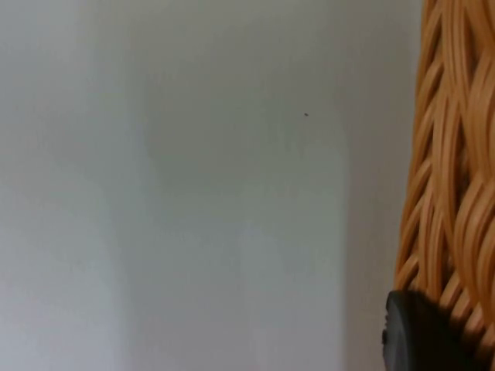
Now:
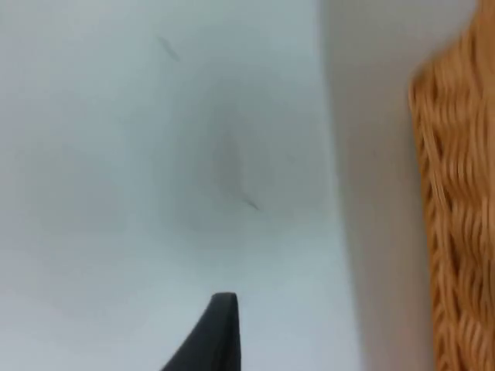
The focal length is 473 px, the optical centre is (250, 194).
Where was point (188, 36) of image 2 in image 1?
out of view
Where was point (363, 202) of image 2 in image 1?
out of view
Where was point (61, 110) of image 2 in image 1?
out of view
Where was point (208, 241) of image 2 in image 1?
out of view
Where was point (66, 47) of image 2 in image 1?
out of view
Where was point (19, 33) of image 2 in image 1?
out of view
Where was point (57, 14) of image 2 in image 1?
out of view
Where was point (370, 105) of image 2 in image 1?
out of view
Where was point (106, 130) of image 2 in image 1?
out of view
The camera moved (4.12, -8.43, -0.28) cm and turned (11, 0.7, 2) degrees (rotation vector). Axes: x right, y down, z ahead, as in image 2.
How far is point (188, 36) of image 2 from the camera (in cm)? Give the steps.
Match in image 1: out of view, so can't triangulate
Depth ≈ 18.9 cm
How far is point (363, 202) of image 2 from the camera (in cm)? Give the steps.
Match in image 1: out of view, so can't triangulate
Depth ≈ 22.5 cm
